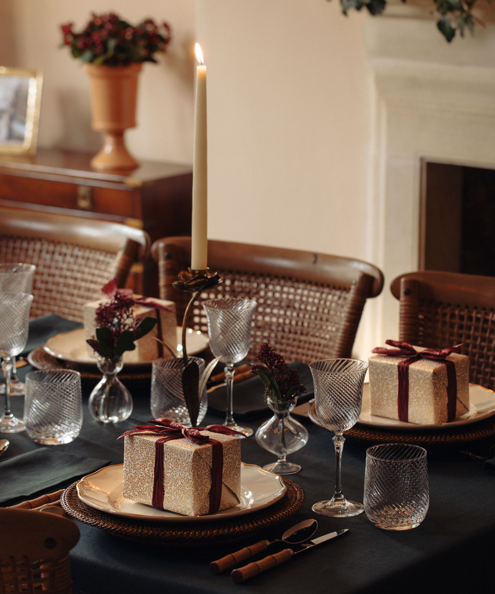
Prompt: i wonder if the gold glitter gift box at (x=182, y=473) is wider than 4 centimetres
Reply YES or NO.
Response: YES.

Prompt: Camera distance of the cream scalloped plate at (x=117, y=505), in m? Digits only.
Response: 1.700

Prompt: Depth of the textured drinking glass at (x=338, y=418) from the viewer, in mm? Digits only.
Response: 1763

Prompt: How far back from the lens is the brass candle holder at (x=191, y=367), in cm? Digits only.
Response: 174.3

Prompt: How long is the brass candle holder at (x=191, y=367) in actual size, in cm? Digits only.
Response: 20.8

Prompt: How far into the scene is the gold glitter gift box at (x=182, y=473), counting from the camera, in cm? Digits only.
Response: 165.3

